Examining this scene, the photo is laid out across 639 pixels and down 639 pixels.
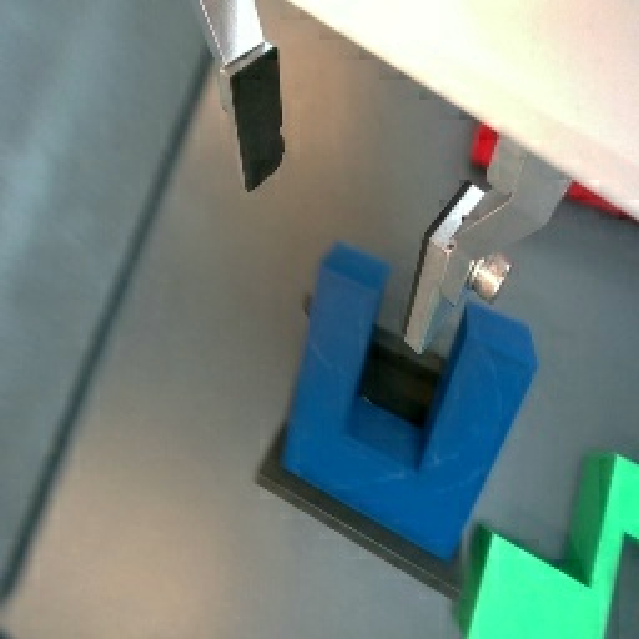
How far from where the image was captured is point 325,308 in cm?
18.6

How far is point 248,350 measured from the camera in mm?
276

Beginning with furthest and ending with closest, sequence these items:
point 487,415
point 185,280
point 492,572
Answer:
point 185,280
point 492,572
point 487,415

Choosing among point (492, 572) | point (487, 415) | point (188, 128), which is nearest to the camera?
point (487, 415)

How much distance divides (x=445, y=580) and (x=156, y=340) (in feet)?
0.729

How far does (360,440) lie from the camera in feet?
0.676

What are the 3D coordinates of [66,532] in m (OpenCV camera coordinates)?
(-0.172, 0.112, 0.269)

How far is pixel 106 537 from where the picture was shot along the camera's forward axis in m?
0.265

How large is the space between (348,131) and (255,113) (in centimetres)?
16.6

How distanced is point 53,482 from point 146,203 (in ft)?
0.547

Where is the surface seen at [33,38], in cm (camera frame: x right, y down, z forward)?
(-18.3, -13.9, 25.4)

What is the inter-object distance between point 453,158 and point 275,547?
0.237 m

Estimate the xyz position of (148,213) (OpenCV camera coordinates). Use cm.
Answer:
(-12.9, -6.2, 30.4)

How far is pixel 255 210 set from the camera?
0.965 ft

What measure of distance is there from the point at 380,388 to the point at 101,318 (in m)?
0.206

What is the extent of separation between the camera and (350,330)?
0.185 m

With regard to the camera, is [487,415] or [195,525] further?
[195,525]

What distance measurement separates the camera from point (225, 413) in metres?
0.270

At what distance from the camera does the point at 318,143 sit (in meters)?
0.297

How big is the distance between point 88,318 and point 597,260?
35.4 cm

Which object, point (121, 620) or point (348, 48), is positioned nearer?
point (121, 620)

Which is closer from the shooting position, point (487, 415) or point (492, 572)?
point (487, 415)

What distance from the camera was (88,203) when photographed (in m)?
0.276
